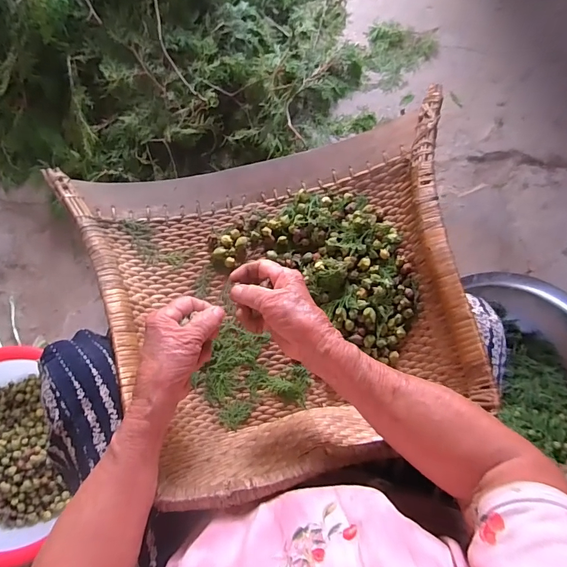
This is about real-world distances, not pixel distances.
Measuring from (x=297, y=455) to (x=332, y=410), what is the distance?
89 mm

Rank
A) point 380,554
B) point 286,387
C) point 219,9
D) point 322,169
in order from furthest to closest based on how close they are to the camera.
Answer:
1. point 219,9
2. point 322,169
3. point 286,387
4. point 380,554

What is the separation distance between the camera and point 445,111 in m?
1.064

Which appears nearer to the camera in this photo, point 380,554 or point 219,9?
point 380,554

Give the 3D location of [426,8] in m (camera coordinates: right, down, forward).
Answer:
(0.388, -0.749, 1.110)

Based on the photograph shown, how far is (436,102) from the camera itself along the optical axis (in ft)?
1.745

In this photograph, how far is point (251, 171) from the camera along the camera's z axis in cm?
58.0

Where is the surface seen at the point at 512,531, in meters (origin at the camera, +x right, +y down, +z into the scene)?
(0.160, 0.174, 0.276)

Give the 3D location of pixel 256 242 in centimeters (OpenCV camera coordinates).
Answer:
(-4.1, -5.8, 56.5)

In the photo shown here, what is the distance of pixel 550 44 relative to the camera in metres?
1.066

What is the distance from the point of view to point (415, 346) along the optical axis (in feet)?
1.663

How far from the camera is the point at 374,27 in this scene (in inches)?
41.79

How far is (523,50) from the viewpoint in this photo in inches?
42.44

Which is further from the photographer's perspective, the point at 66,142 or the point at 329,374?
the point at 66,142

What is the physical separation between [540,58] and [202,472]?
127.3 centimetres

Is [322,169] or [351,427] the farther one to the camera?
[322,169]

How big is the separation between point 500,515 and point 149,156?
33.81 inches

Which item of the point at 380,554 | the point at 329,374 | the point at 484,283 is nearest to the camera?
the point at 380,554

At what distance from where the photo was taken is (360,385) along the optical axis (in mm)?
364

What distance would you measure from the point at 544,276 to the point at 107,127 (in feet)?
3.473

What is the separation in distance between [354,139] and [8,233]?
79.6 cm

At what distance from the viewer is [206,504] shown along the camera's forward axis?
0.371 metres

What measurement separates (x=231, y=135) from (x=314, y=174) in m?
0.426
